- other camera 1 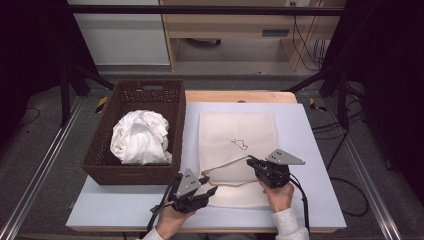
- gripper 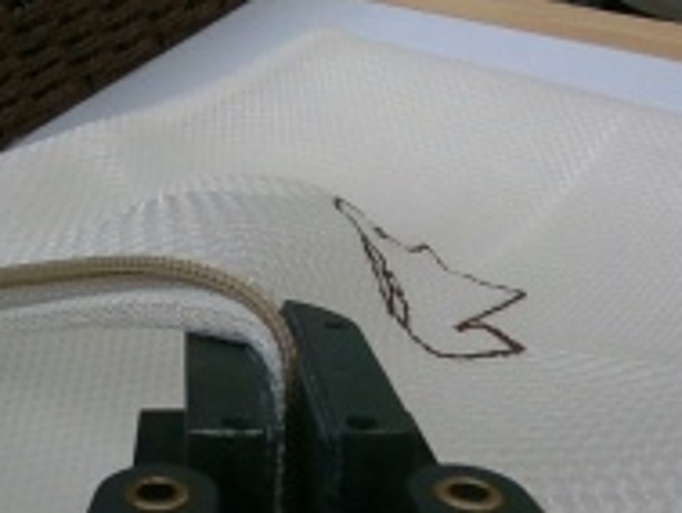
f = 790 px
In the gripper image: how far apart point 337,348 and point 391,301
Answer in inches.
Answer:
6in.
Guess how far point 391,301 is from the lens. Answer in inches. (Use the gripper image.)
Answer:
9in.
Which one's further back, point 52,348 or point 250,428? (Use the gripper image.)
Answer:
Point 52,348.
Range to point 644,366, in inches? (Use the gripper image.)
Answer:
9in.
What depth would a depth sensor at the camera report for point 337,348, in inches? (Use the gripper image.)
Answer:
4in.
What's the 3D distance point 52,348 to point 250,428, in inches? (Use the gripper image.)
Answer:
6in.
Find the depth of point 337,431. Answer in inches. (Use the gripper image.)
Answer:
3in.
